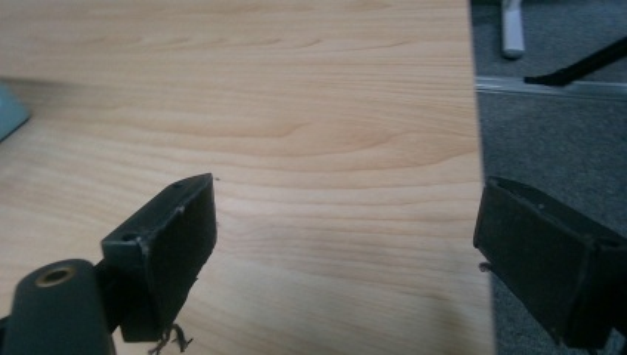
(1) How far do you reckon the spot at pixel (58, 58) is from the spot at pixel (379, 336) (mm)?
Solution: 345 millimetres
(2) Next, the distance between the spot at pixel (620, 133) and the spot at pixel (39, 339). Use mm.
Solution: 1305 millimetres
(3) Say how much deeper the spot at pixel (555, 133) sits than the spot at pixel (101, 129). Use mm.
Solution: 761 millimetres
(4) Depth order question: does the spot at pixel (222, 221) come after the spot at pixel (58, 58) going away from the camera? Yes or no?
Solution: No
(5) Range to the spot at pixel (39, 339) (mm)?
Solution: 46 millimetres
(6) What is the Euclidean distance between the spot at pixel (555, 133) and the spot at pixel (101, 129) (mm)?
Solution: 1161 millimetres
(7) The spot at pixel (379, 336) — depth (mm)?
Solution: 109 millimetres
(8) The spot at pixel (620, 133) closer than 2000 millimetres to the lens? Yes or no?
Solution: Yes
